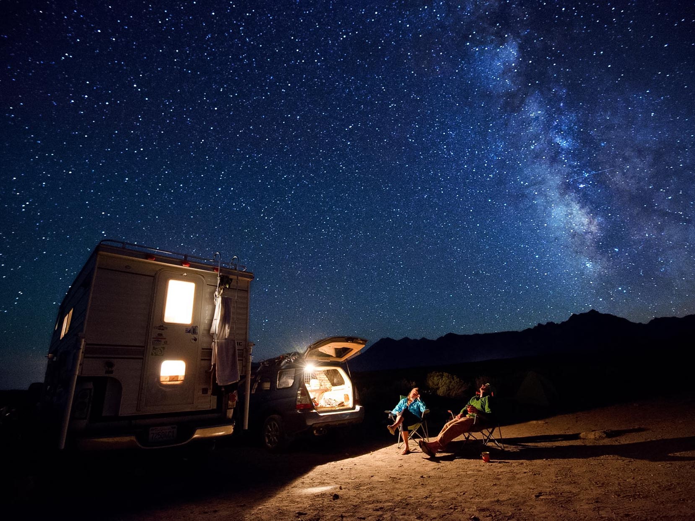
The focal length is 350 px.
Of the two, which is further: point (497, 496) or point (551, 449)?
point (551, 449)

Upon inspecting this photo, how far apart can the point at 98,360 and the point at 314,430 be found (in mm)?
3969

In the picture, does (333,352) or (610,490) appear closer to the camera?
(610,490)

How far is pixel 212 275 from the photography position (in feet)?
21.5

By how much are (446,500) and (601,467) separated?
108 inches

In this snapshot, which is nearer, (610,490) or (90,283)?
(610,490)

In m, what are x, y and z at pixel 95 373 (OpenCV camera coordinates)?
(-3.73, 1.68, 5.13)

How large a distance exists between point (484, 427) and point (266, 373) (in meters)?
4.73

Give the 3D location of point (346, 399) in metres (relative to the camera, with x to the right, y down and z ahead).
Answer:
(-0.03, 3.21, 7.89)

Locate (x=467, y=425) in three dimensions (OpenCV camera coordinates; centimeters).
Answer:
(222, 307, 638)

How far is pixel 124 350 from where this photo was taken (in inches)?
215

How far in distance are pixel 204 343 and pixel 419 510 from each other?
14.0 ft

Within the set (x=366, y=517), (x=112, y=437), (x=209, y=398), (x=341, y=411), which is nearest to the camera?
(x=366, y=517)

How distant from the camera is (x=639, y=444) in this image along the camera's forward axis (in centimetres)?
628

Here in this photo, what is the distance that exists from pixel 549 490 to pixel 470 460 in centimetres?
197

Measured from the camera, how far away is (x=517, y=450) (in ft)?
22.0

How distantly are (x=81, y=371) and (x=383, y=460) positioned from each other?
5.28 meters

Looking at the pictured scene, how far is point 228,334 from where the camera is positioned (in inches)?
248

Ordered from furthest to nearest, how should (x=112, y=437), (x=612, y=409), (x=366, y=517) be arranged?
(x=612, y=409) → (x=112, y=437) → (x=366, y=517)

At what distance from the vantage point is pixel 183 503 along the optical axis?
447 cm

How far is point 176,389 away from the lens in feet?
18.9

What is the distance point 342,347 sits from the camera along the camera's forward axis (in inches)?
306

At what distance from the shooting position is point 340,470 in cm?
600
